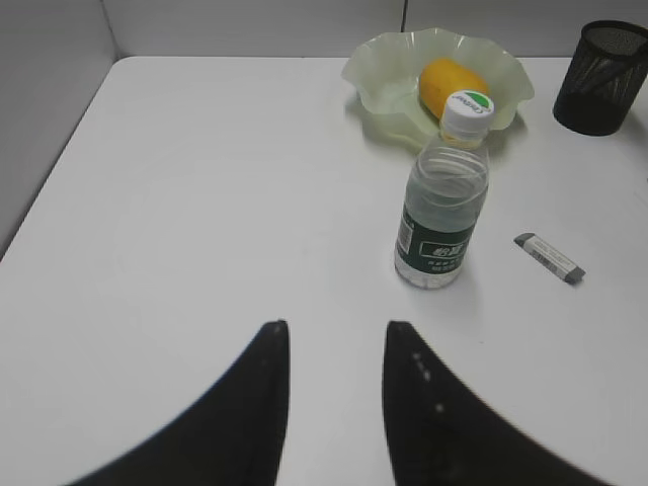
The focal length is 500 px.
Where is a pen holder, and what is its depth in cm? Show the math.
Position in the image: (600, 79)
Edges: (584, 134), (625, 22)
Size in the image = √((625 − 584)² + (134 − 22)²) = 119 px
Real size ≈ 12.6 cm
Depth = focal length × real size ÷ size in the image = 500 × 12.6 ÷ 119 = 52.9 cm
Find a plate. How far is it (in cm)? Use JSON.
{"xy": [380, 70], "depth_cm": 61.0}
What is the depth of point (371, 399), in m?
0.350
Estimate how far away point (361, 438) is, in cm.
33.2
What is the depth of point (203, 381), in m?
0.359
